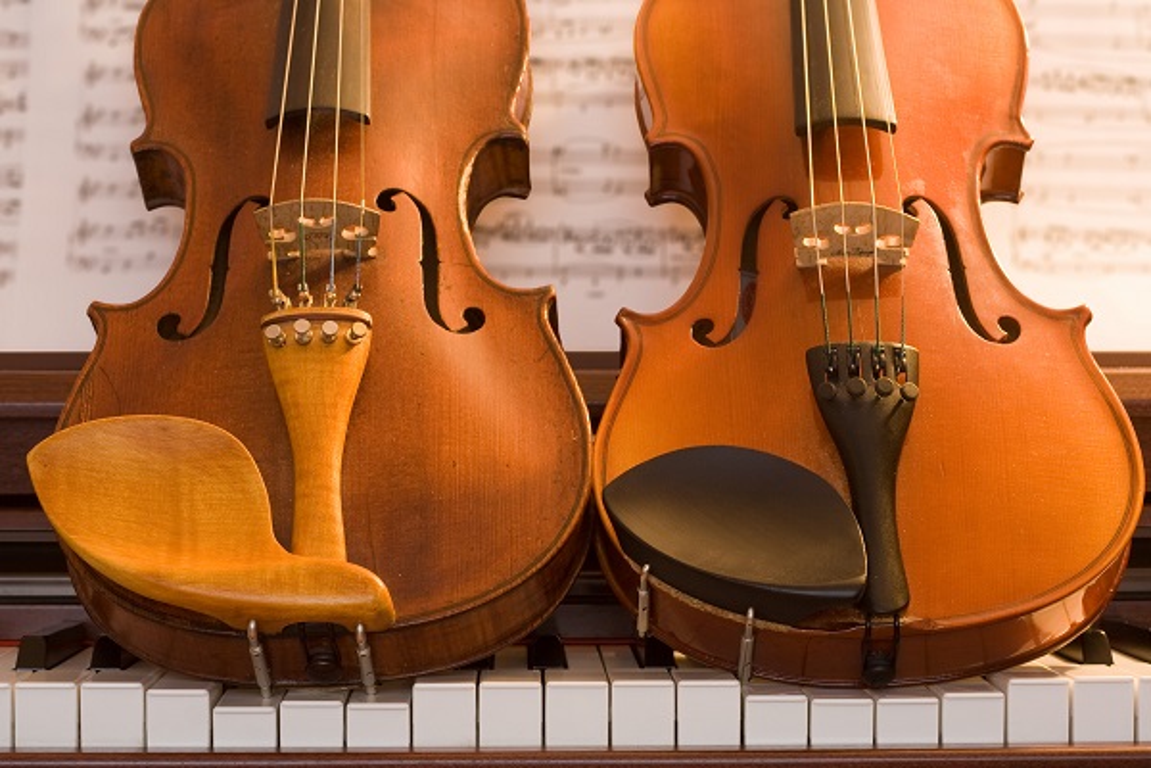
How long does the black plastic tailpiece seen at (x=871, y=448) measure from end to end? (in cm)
10.1 cm.
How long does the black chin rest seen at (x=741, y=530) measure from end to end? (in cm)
9.5 cm.
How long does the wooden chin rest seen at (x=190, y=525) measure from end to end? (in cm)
13.9 cm.
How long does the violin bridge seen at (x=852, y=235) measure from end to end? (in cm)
4.9 cm.
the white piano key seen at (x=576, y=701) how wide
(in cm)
2.2 cm.
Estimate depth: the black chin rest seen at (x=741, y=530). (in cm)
62.5 cm.
